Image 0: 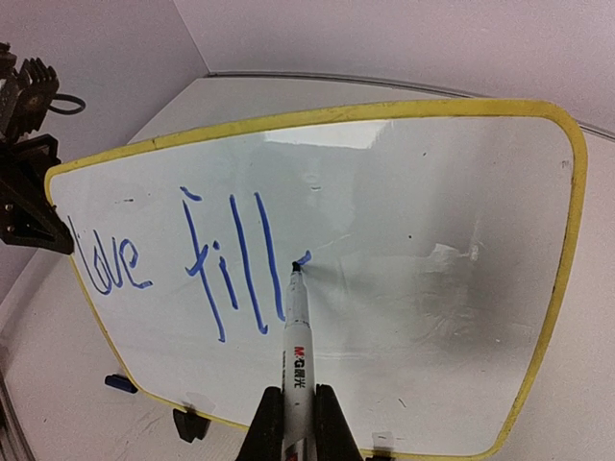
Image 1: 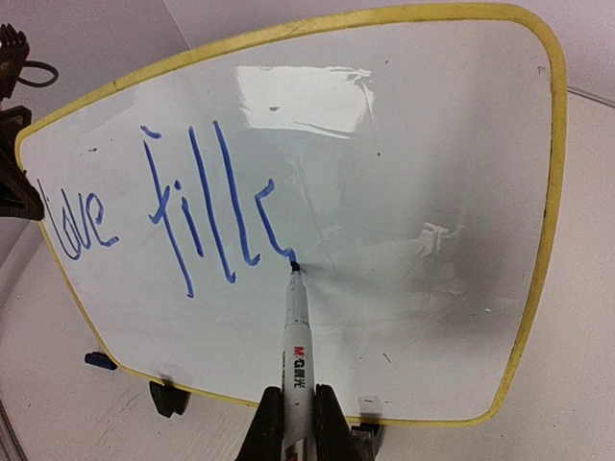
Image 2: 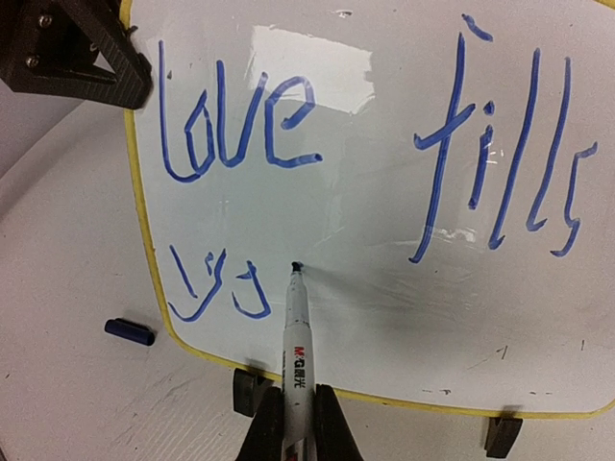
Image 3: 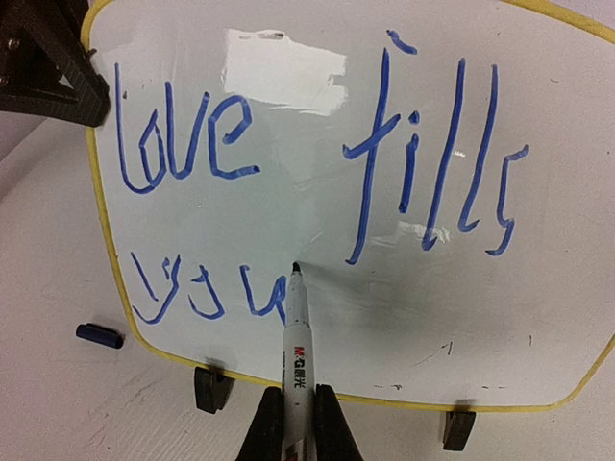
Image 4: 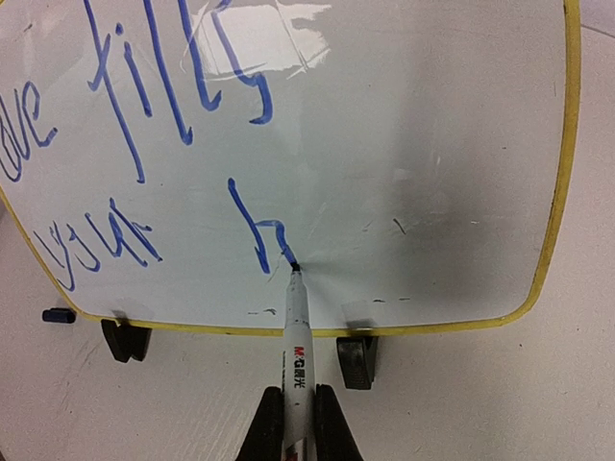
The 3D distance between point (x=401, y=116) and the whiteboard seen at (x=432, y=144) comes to 0.015 meters.
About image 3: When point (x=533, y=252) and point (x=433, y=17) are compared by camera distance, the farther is point (x=533, y=252).
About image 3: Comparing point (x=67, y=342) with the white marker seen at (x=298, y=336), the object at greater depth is point (x=67, y=342).
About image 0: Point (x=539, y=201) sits 0.096 meters from the camera.
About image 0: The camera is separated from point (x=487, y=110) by 0.092 meters.
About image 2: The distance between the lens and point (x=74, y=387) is 0.202 meters.
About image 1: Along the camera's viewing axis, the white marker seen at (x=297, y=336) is 0.107 meters out.
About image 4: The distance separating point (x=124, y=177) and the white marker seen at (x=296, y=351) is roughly 0.104 meters.
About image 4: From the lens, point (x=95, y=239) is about 0.160 meters away.
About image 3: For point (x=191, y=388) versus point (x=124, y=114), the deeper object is point (x=191, y=388).
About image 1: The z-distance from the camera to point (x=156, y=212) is 0.147 meters.
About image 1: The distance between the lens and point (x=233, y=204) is 0.133 meters.
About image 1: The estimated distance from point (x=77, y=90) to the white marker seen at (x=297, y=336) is 0.681 meters.
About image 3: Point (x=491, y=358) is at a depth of 0.150 meters.
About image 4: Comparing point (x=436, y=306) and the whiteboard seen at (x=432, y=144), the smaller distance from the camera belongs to the whiteboard seen at (x=432, y=144).
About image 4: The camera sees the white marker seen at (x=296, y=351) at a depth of 0.102 meters.
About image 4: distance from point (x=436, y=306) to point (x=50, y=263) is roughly 0.241 meters
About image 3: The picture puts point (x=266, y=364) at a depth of 0.181 meters.
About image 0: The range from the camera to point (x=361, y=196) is 0.118 meters.
